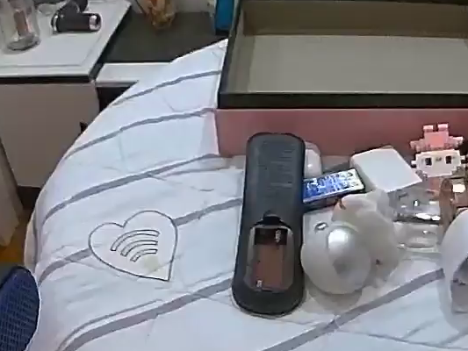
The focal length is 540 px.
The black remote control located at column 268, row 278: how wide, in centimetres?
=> roughly 4.1 cm
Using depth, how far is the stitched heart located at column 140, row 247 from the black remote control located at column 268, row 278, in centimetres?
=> Around 9.5 cm, point to point.
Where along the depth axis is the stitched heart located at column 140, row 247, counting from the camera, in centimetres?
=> Estimated at 36.7 cm.
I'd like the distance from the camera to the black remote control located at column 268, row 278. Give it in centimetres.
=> Close to 33.3 cm.
